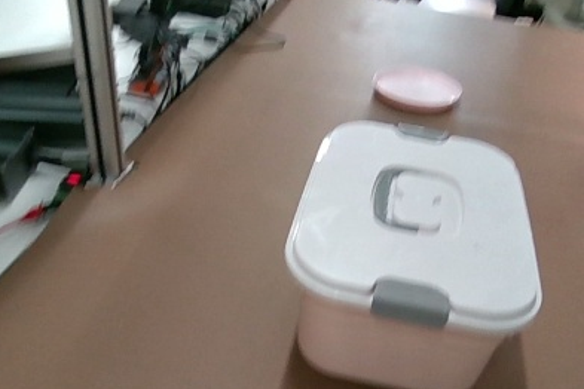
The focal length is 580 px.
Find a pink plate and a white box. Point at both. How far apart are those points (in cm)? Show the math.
Pink plate: at (416, 89), depth ~ 119.4 cm
White box: at (416, 242), depth ~ 54.5 cm
Offset across the image ~ 36.0 cm
Depth offset = 119.4 - 54.5 = 64.9 cm
Distance = sqrt(offset across the image**2 + depth offset**2) = sqrt(36.0**2 + 64.9**2) = 74.2 cm
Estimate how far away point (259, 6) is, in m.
1.588
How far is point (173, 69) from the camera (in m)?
1.151
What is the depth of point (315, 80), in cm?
123.9
